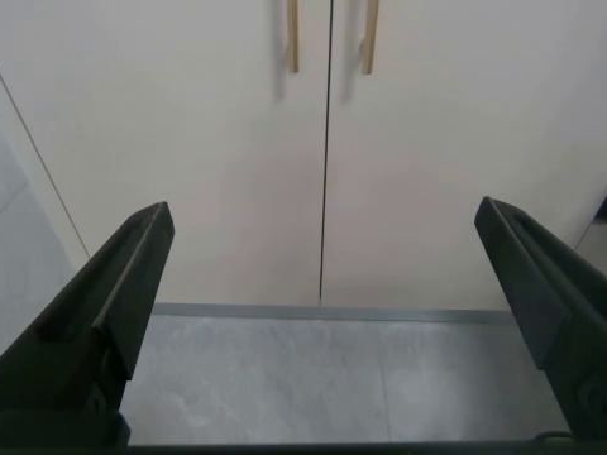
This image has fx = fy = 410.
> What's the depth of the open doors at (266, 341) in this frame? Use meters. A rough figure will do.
The camera can't see the open doors from here.
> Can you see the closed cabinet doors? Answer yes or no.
yes
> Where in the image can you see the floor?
(321, 379)
